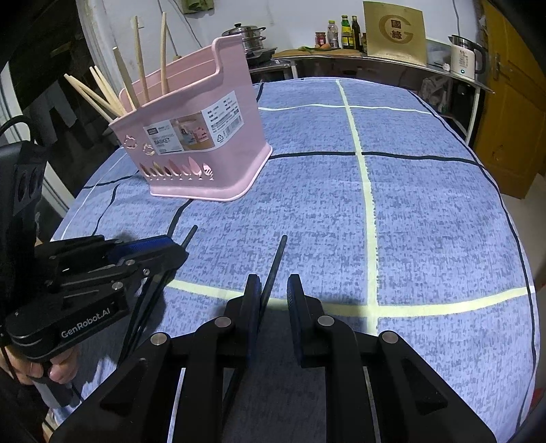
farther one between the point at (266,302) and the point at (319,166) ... the point at (319,166)
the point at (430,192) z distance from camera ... 14.2cm
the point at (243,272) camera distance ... 14.0cm
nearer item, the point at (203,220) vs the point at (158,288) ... the point at (158,288)
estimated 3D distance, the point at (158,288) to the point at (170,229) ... 6.0cm
